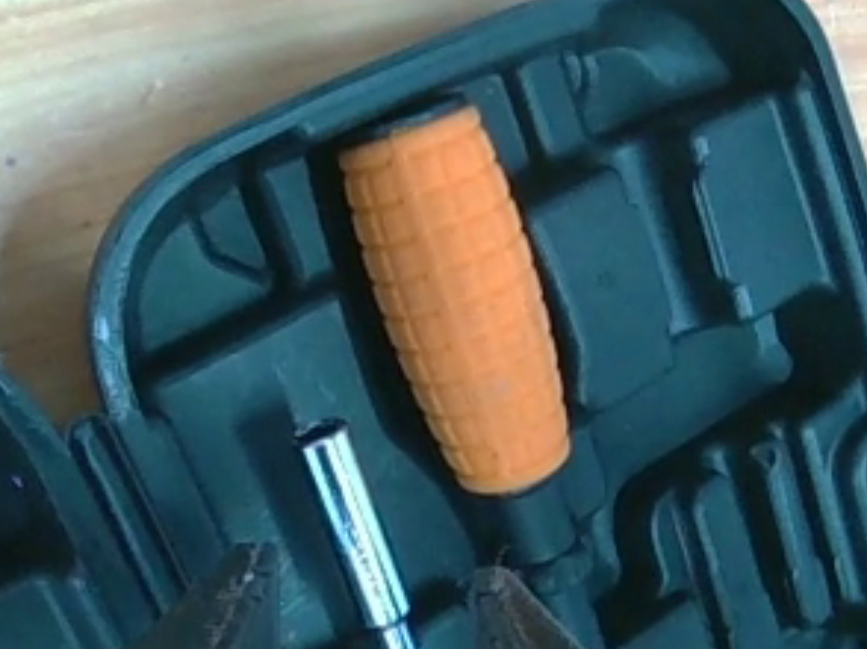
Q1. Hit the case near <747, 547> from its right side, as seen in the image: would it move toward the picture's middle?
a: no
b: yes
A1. b

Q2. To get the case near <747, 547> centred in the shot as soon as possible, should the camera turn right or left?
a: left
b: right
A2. b

